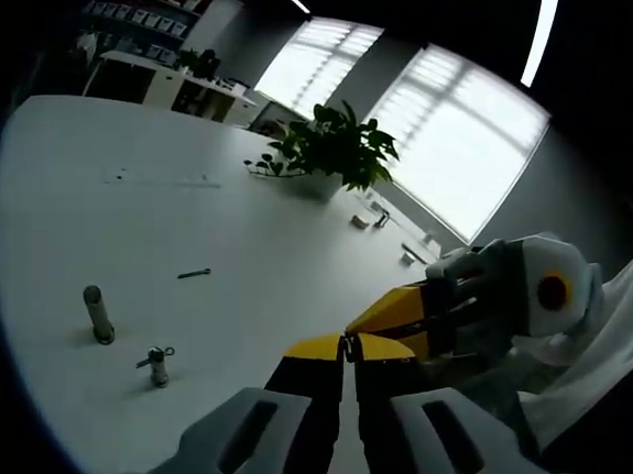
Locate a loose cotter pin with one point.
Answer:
[195, 273]

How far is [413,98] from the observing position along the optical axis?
2.140m

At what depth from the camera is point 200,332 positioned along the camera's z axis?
0.229 m

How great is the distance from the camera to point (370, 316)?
0.409 ft

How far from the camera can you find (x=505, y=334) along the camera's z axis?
0.122 meters

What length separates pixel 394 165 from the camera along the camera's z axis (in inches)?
92.14

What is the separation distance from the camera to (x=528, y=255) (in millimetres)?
108

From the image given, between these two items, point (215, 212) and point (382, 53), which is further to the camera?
point (382, 53)

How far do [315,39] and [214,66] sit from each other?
1725mm

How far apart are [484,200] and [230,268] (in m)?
2.410

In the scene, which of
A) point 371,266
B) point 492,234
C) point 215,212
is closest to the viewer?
point 215,212

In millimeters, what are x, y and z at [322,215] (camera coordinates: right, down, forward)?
(18, -71, 749)

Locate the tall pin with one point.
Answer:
[96,315]

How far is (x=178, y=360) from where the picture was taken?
0.185m

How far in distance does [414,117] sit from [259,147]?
199.2 centimetres

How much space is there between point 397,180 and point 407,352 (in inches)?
98.03

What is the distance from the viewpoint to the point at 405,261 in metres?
0.851

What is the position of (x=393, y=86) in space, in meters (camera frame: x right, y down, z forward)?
(0.853, -1.781, 2.209)

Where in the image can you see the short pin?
(155,364)

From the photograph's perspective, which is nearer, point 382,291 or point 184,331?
point 184,331
